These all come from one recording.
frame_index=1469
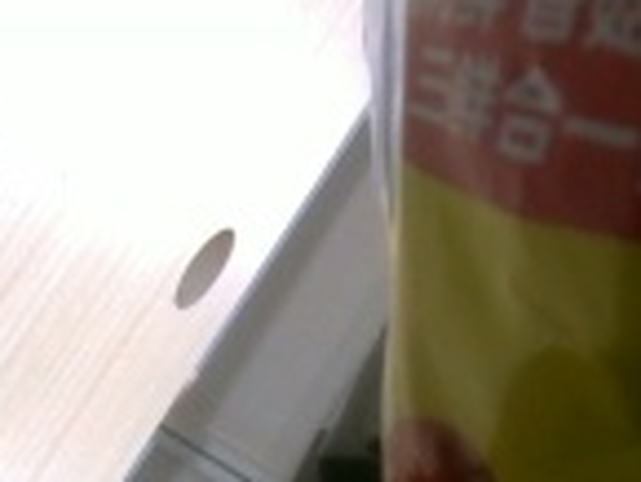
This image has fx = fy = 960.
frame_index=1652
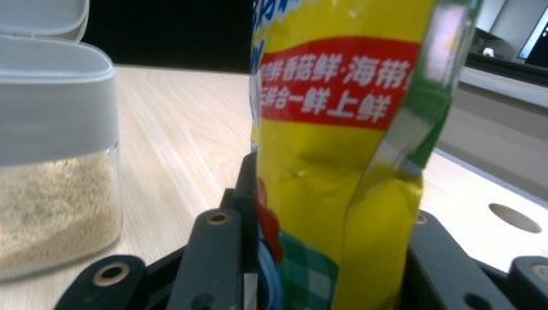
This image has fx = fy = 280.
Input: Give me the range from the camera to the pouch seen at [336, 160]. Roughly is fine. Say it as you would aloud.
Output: Fifty-one millimetres.
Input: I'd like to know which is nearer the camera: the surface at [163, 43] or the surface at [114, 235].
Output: The surface at [114, 235].
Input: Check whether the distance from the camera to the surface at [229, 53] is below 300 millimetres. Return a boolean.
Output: False
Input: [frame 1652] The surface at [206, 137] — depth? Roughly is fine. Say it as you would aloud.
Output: Three hundred thirty-two millimetres.
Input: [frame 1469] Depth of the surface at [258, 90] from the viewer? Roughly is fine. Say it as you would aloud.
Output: Four hundred eighty-six millimetres.
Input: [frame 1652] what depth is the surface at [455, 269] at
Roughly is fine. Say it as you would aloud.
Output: Fifty-eight millimetres.
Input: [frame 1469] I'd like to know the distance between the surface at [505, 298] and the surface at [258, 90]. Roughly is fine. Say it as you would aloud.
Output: Four hundred thirty-three millimetres.
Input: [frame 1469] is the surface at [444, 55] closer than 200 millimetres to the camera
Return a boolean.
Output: True
